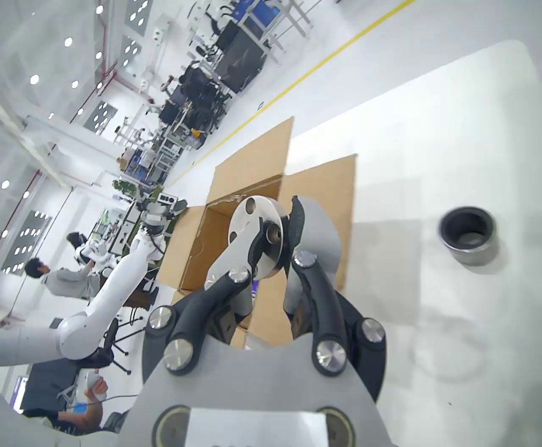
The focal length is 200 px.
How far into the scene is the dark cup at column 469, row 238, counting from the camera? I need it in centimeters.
Around 21.2 centimetres
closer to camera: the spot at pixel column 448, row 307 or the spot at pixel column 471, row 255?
The spot at pixel column 471, row 255
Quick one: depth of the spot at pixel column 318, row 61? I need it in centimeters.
Around 209.2 centimetres
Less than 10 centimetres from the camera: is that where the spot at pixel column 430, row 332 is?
Nope
